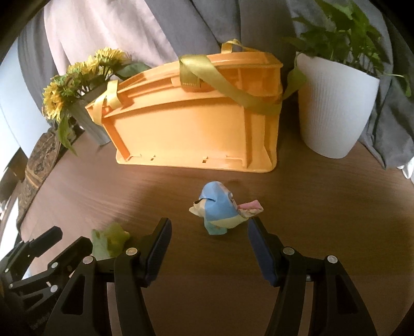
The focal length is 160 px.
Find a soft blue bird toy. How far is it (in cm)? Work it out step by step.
Pixel: (221, 212)
Endpoints: (204, 184), (239, 224)
Size in pixels = √((239 - 204)² + (224 - 184)²) = 53 px
True size ≈ 5.3 cm
Depth = focal length × true size / size in pixels = 160 × 5.3 / 53 = 16.0 cm
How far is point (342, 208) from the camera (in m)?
0.15
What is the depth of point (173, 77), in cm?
13.2
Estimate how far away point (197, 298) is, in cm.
12.3
